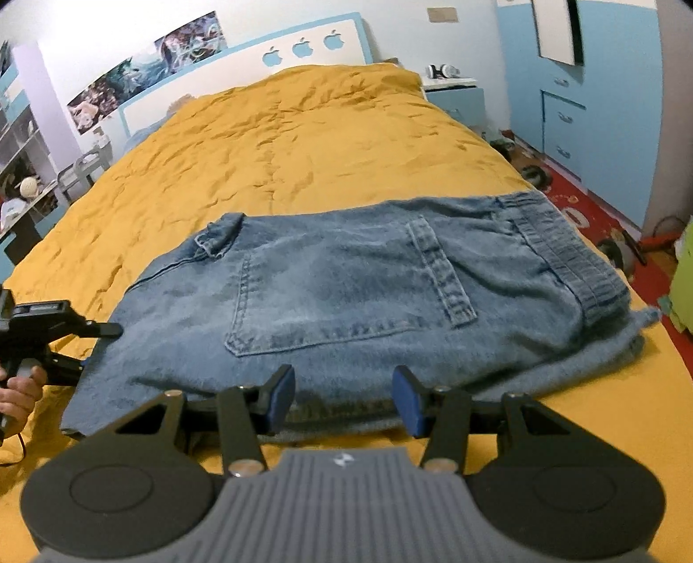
How far is the mustard-yellow quilted bedspread located at (x=282, y=143) from me, looking through this camera (centimeters)?
approx. 80.9 cm

What's the depth to the surface at (x=242, y=278) (centimeters)?
approx. 28.7 cm

Is the surface at (x=139, y=496) farther from the camera than the surface at (x=317, y=356), or is it the other way around?
the surface at (x=317, y=356)

Which of the surface at (x=489, y=312) and the surface at (x=82, y=162) is the camera farther from?
the surface at (x=82, y=162)

Depth of the surface at (x=349, y=217) from the viewer (centimeters)?
approx. 33.9 cm

